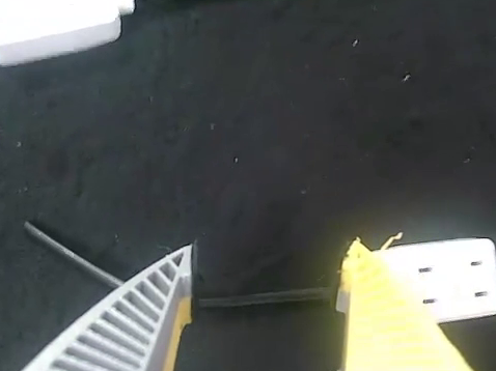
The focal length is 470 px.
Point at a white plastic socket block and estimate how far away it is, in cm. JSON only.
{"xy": [453, 273], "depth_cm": 18.4}
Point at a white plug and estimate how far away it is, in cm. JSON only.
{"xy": [50, 5], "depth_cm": 18.0}
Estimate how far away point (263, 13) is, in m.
0.214
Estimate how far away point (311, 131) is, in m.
0.206
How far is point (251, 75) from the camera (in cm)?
20.7
